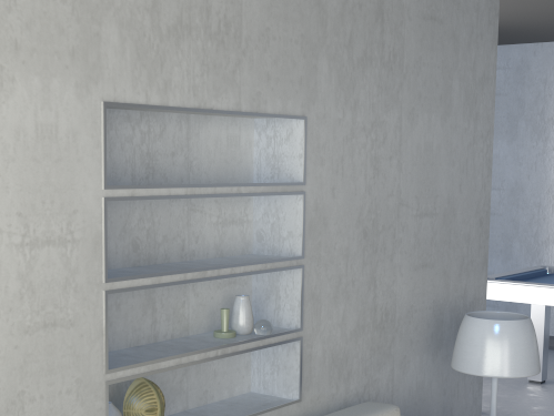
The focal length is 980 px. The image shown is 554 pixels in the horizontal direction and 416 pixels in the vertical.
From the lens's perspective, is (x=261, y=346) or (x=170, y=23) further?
(x=261, y=346)

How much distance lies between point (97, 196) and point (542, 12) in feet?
15.4

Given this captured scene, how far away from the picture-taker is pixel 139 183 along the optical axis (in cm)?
304

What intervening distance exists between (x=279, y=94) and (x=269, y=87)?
0.06 m

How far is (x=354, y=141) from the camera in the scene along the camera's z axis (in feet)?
11.9

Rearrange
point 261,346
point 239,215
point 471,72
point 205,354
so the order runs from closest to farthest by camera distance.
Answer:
1. point 205,354
2. point 261,346
3. point 239,215
4. point 471,72

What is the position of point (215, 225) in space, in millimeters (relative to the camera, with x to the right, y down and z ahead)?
(-207, 61, 3341)

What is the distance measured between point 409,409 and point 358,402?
42 centimetres

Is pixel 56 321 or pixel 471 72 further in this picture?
pixel 471 72

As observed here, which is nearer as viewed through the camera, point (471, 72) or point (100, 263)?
point (100, 263)

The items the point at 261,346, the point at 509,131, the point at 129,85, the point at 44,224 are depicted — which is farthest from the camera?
the point at 509,131

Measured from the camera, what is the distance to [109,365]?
2.76m

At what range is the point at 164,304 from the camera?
124 inches

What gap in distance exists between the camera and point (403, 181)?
392cm

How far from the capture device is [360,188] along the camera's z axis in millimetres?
3664

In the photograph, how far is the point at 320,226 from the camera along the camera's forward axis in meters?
3.47

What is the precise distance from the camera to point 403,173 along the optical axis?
392cm

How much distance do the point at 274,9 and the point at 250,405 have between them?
4.32 ft

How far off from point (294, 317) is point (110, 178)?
2.84ft

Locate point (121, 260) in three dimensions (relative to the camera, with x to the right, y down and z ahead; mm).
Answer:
(-474, 159, 2987)

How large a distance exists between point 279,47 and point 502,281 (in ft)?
10.3

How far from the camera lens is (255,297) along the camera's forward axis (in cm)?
351

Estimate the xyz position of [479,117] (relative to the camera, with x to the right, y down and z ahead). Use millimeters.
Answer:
(894, -399, 4432)
